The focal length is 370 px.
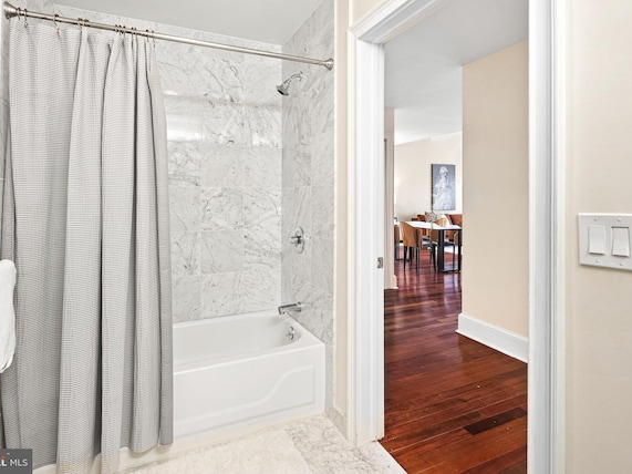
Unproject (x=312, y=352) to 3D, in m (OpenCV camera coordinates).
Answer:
(-0.02, 0.65, 2.05)

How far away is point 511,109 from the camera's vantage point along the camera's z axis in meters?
2.84

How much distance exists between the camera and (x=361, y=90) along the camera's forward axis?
1.79 meters

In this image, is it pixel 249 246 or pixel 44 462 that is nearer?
pixel 44 462

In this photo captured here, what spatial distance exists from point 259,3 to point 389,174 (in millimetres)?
3414

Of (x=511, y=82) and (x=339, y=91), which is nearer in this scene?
(x=339, y=91)

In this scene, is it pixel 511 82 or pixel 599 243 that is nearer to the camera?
pixel 599 243

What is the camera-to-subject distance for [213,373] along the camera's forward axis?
1811 millimetres

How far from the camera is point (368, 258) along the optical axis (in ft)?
5.98

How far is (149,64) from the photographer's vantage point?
1679mm

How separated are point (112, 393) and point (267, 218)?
1508 millimetres

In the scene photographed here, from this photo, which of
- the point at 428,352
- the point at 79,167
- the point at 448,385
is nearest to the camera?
the point at 79,167

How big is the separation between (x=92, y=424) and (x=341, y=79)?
199 centimetres

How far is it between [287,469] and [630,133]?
174 cm

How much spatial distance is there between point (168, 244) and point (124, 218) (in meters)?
0.22

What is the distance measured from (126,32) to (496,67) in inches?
107

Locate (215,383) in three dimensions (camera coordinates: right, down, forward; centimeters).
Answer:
(-50, 73, 182)

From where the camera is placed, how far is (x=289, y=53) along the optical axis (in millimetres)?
2560

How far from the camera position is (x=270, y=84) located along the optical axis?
2.68 meters

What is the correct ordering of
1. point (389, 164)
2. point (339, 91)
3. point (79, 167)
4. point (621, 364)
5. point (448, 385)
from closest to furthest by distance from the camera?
point (621, 364) < point (79, 167) < point (339, 91) < point (448, 385) < point (389, 164)

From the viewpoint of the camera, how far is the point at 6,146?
1480 mm

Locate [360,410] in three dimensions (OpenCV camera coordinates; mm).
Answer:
(220, 865, 1840)

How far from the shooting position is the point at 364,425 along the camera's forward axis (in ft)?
6.08
